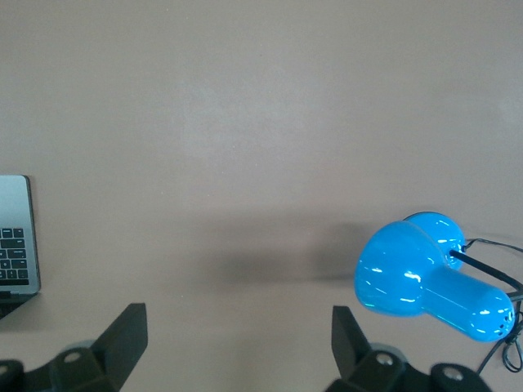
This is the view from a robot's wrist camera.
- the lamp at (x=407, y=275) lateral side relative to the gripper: right
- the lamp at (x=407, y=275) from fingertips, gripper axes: right 16.4 cm, down 4.2 cm, forward 16.2 cm
